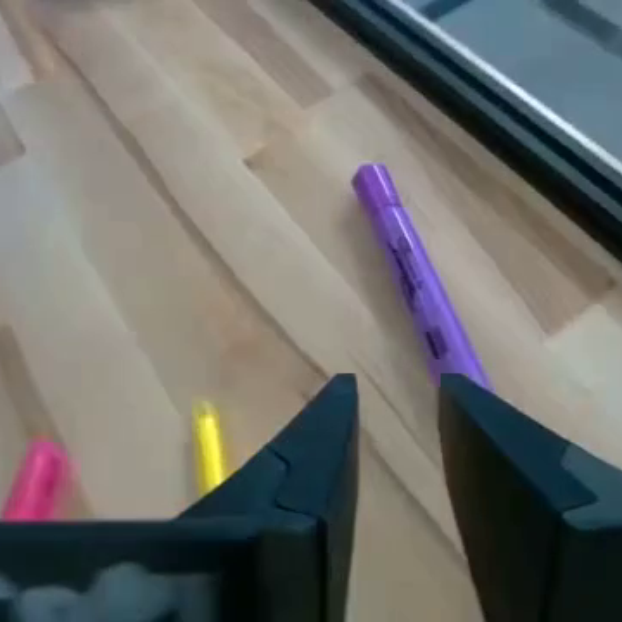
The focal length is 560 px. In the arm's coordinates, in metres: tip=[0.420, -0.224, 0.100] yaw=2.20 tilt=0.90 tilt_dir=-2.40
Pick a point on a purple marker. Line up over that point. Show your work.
Purple marker: at (451, 356)
Spot straight below the gripper: (423, 509)
Offset right in the picture ≈ 0.014 m
Offset up in the picture ≈ 0.049 m
Picture right, in the arm's axes = (cos(yaw), sin(yaw)) = (cos(2.20), sin(2.20)) = (-0.589, 0.808)
Picture up, in the arm's axes = (-sin(yaw), cos(yaw)) = (-0.808, -0.589)
Move = offset right × picture right + offset up × picture up = 0.014 × (-0.589, 0.808) + 0.049 × (-0.808, -0.589) = (-0.048, -0.018) m
New position = tip + move = (0.420, -0.224) + (-0.048, -0.018) = (0.372, -0.242) m
Distance to move = √((-0.048)² + (-0.018)²) = 0.051 m
Lined up to begin with (within 0.02 m)? 0.051 ≥ 0.02, so no
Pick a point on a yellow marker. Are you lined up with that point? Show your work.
Yellow marker: at (206, 417)
Spot straight below the gripper: (423, 509)
Offset right in the picture ≈ -0.080 m
Offset up in the picture ≈ 0.033 m
Picture right, in the arm's axes = (cos(yaw), sin(yaw)) = (cos(2.20), sin(2.20)) = (-0.589, 0.808)
Picture up, in the arm's axes = (-sin(yaw), cos(yaw)) = (-0.808, -0.589)
Move = offset right × picture right + offset up × picture up = -0.080 × (-0.589, 0.808) + 0.033 × (-0.808, -0.589) = (0.020, -0.084) m
New position = tip + move = (0.420, -0.224) + (0.020, -0.084) = (0.440, -0.308) m
Distance to move = √(0.020² + (-0.084)²) = 0.086 m
Lined up (within 0.02 m)? 0.086 ≥ 0.02, so no
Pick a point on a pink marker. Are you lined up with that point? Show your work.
Pink marker: at (40, 482)
Spot straight below the gripper: (423, 509)
Offset right in the picture ≈ -0.143 m
Offset up in the picture ≈ 0.010 m
Picture right, in the arm's axes = (cos(yaw), sin(yaw)) = (cos(2.20), sin(2.20)) = (-0.589, 0.808)
Picture up, in the arm's axes = (-sin(yaw), cos(yaw)) = (-0.808, -0.589)
Move = offset right × picture right + offset up × picture up = -0.143 × (-0.589, 0.808) + 0.010 × (-0.808, -0.589) = (0.076, -0.121) m
New position = tip + move = (0.420, -0.224) + (0.076, -0.121) = (0.496, -0.345) m
Distance to move = √(0.076² + (-0.121)²) = 0.143 m
Lined up (within 0.02 m)? 0.143 ≥ 0.02, so no
